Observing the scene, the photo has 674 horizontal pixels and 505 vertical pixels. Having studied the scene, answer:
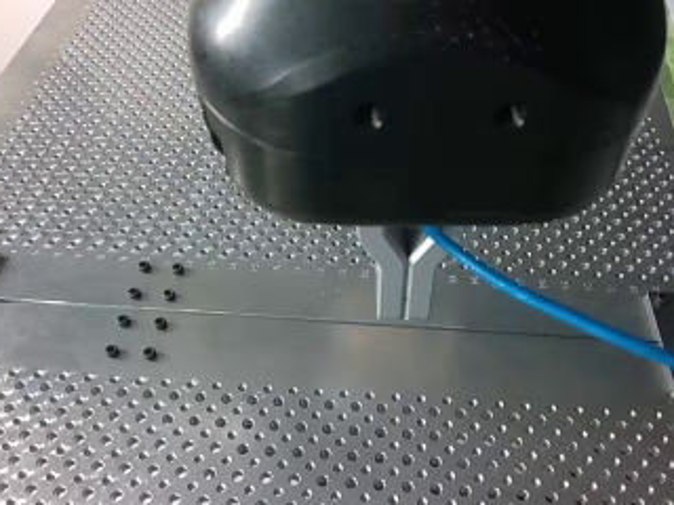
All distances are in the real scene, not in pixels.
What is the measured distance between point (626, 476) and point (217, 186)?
0.449m

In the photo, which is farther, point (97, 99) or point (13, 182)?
point (97, 99)

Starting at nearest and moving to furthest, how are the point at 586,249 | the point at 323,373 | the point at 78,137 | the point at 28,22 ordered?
the point at 323,373 < the point at 586,249 < the point at 78,137 < the point at 28,22

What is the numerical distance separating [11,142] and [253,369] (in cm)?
40.2

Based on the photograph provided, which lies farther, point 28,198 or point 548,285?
point 28,198

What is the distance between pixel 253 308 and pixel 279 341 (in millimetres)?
42

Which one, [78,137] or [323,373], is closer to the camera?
[323,373]

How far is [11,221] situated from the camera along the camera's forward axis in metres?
0.622

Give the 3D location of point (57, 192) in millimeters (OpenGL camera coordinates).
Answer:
(-277, 59, -649)

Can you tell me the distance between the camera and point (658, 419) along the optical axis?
47.7 cm

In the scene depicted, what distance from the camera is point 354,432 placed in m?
0.475

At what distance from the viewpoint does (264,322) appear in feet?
1.770

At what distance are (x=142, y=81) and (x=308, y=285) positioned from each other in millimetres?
378

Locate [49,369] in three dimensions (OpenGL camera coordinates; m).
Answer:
(-0.226, -0.092, -0.511)

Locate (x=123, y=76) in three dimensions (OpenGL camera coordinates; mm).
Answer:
(-256, 210, -785)

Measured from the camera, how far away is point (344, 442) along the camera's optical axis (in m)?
0.467

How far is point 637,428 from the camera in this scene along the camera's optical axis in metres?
0.472

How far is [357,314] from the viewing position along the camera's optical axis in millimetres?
545

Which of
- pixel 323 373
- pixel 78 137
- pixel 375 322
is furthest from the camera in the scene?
pixel 78 137

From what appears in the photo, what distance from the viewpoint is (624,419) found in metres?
0.477

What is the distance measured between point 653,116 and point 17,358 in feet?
2.286

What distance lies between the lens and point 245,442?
1.532 ft

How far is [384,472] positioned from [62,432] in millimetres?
238
